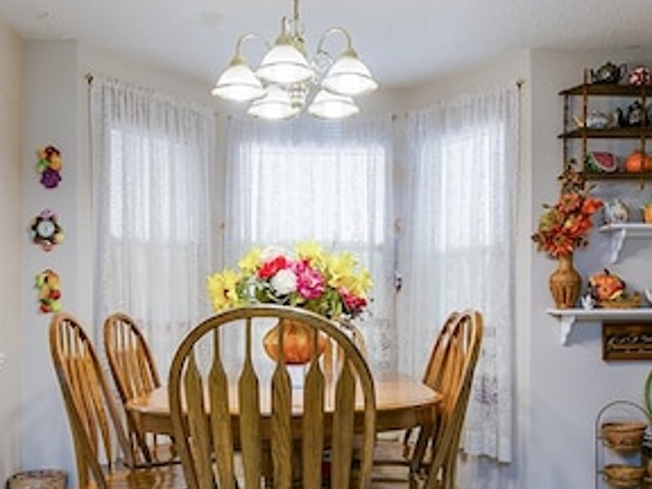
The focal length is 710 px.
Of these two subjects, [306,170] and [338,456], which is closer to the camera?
[338,456]

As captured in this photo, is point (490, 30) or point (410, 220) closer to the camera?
point (490, 30)

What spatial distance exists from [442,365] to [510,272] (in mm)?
1171

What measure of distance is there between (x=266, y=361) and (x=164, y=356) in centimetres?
66

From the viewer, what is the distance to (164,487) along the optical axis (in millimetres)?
2313

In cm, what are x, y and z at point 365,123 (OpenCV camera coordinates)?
(25, -72, 441)

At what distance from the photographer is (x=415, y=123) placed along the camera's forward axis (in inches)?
171

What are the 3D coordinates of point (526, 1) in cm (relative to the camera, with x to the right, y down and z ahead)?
(91, -109, 331)

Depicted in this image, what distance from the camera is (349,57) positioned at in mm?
2498

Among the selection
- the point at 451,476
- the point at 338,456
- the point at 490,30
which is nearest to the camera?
the point at 338,456

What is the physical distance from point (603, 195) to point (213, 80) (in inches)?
92.6

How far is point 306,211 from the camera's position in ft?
14.2

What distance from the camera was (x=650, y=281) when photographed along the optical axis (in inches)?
147

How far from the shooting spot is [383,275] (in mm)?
4288

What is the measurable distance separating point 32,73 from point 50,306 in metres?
1.20

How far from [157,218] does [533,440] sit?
2.39 metres

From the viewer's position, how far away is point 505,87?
395 centimetres

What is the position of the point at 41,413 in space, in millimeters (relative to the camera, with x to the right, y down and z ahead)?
(-1436, 862, 3605)

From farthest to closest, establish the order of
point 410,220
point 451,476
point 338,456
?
1. point 410,220
2. point 451,476
3. point 338,456

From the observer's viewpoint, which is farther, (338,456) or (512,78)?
(512,78)

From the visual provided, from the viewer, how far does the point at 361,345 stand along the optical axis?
3315 mm

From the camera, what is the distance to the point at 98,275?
3814 millimetres

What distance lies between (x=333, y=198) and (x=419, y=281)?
2.38ft
